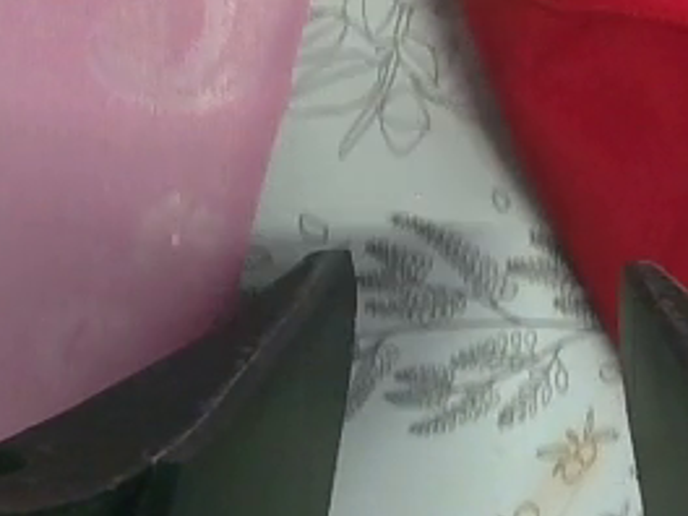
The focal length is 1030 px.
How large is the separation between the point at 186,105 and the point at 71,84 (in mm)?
14

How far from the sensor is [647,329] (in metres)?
0.119

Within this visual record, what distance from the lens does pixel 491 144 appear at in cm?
16.5

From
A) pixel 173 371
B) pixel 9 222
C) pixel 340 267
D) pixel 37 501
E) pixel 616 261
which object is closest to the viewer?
pixel 37 501

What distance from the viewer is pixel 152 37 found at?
0.422 feet

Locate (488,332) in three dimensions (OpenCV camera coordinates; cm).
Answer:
(2.5, 1.2, 17.3)

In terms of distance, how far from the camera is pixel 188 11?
129 mm

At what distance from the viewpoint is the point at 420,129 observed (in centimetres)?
15.8

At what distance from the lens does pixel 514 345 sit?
6.93 inches

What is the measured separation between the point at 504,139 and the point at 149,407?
9.0cm

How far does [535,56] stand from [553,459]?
7.4 cm

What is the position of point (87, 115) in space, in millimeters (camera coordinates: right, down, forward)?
(-31, -17, 128)

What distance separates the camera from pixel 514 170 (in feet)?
0.553

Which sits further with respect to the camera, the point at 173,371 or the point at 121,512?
the point at 173,371

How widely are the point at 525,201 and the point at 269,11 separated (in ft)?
0.198

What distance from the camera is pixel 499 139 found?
16.6 cm

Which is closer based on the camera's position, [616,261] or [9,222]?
[9,222]

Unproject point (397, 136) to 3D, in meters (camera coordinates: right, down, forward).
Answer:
(0.008, -0.019, 0.156)

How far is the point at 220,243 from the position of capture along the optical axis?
138 mm

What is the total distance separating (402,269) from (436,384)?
21mm

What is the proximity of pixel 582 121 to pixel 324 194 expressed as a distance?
0.154 feet

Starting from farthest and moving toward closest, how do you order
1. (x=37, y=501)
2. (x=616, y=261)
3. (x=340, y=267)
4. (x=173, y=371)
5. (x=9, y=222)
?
(x=616, y=261), (x=340, y=267), (x=9, y=222), (x=173, y=371), (x=37, y=501)

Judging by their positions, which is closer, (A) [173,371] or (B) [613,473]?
(A) [173,371]
